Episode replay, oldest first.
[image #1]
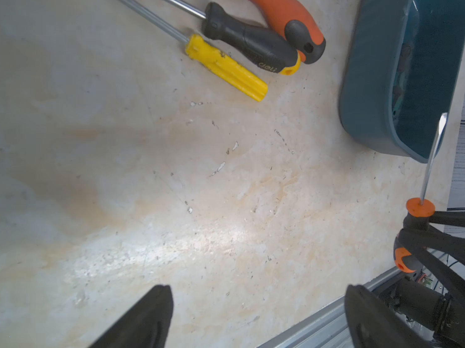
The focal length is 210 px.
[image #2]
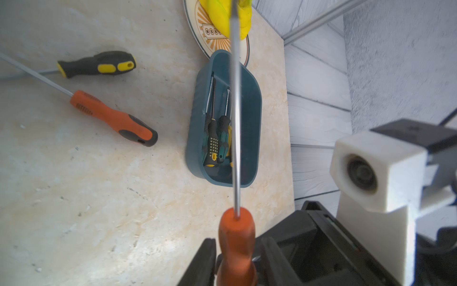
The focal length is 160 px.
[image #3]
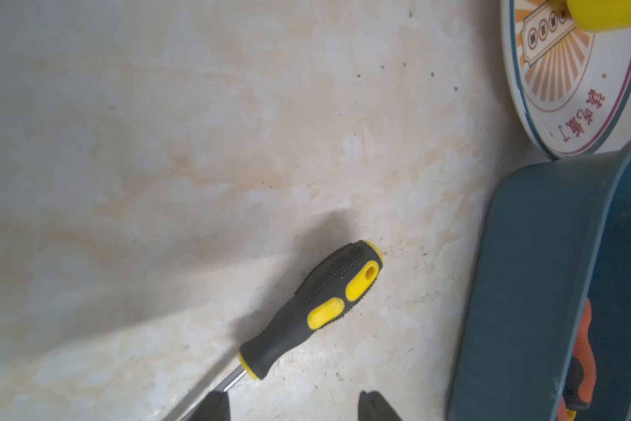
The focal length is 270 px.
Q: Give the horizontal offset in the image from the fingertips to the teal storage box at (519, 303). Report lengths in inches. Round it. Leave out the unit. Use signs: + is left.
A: -6
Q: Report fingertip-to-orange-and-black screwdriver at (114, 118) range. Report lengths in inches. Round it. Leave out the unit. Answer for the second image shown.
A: 8
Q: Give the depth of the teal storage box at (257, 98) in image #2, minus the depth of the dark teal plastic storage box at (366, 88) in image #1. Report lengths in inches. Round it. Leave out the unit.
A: 7
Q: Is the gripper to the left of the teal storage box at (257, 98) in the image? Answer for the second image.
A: Yes.
